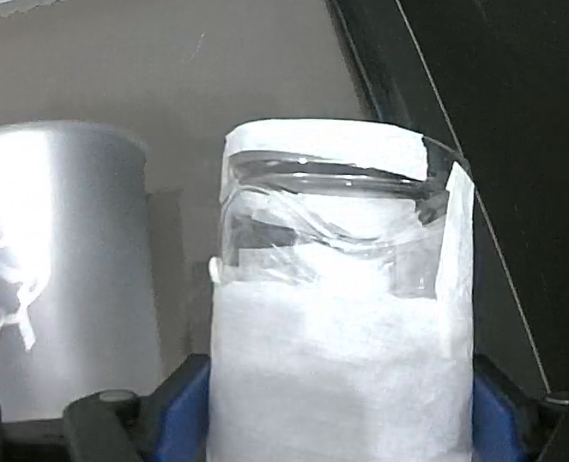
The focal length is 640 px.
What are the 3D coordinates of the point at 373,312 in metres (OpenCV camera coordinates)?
(0.016, 0.014, 0.112)

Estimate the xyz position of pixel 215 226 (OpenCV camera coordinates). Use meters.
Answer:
(-0.028, -0.002, 0.262)

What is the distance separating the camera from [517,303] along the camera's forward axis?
259mm

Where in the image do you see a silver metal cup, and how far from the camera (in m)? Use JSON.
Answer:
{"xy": [46, 262], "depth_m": 0.179}

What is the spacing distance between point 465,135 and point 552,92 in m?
0.05

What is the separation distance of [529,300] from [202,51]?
18.2 centimetres

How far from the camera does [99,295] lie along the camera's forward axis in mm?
187

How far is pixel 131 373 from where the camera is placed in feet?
0.62

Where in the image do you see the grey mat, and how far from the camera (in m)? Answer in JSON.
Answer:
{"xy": [175, 57], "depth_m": 0.284}

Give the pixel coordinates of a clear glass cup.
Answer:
(338, 296)

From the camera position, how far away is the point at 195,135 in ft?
0.90

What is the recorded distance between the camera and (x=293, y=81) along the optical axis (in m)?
0.29

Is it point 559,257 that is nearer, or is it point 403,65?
point 559,257

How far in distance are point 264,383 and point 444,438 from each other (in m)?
0.04

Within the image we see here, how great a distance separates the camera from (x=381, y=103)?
27.6 centimetres

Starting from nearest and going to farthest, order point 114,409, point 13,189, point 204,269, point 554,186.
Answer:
point 114,409 < point 13,189 < point 554,186 < point 204,269

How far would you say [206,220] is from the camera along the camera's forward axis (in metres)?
0.26

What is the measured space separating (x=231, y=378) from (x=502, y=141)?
0.18m

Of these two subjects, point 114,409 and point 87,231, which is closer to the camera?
point 114,409

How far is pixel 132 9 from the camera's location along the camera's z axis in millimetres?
289
